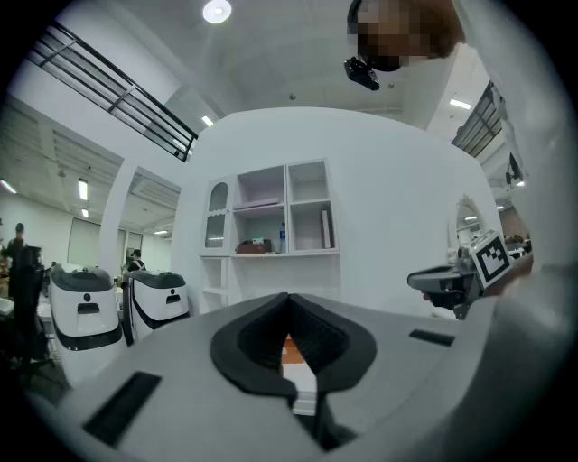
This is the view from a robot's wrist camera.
[request] Along the viewing direction, how far away is the spot at pixel (282, 181)? Give it in metres. No need to be exact.
[reply] 1.1 m
[request] Quick one: depth of the spot at pixel (297, 154)? Give it in metres. No need to be exact.
[reply] 1.3 m
[request] In this picture, how far from the camera is the spot at pixel (183, 255)? Give it in metres. No need to be exact.
[reply] 1.5 m
[request] Depth estimate for the spot at pixel (218, 138), please. Give it in metres. No need to be exact.
[reply] 2.0 m
[request] I'd like the distance from the camera to the spot at pixel (209, 170). Give it in metres. No need to be exact.
[reply] 1.7 m
[request] Less than 1 m from the camera: is that where the spot at pixel (200, 172) is? Reply YES or NO.
[reply] NO
[request] please estimate depth for the spot at pixel (320, 172)
Give it in metres. No need to be exact.
[reply] 1.0 m
